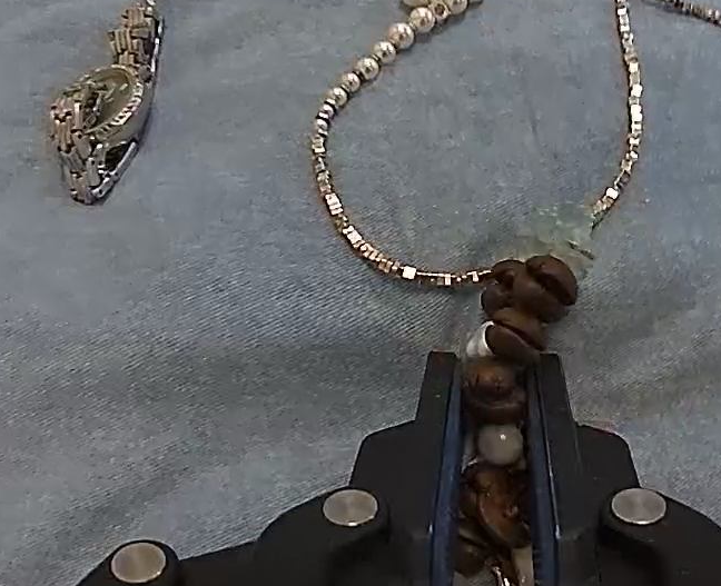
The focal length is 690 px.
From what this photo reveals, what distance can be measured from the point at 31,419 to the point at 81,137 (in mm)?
60

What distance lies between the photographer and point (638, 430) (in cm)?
11.4

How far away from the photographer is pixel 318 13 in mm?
150

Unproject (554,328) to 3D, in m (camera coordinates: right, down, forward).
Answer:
(0.035, 0.007, 0.120)

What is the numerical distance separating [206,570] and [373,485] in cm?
2.7

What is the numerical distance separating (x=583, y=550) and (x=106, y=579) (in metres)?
0.058

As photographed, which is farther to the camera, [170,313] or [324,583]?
[170,313]

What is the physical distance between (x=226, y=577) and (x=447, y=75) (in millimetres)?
110

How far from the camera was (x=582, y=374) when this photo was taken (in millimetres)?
118

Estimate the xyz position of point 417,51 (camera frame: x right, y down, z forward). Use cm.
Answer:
(1.2, -5.3, 14.5)

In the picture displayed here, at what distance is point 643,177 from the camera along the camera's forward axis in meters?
0.131

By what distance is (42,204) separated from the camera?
0.442 ft

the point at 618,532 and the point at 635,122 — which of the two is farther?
the point at 635,122

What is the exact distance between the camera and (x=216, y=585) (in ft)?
0.250

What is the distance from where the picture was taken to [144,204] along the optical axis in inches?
5.29

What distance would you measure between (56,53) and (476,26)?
0.336 feet

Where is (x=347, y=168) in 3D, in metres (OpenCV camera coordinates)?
(-0.003, -0.025, 0.135)

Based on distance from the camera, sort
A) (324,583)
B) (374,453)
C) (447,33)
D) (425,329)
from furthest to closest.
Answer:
(447,33), (425,329), (374,453), (324,583)

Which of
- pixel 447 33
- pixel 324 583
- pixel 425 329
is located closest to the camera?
pixel 324 583

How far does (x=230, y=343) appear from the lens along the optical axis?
0.404 ft

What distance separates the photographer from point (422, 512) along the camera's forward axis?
0.086 meters

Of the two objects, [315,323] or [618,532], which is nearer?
[618,532]
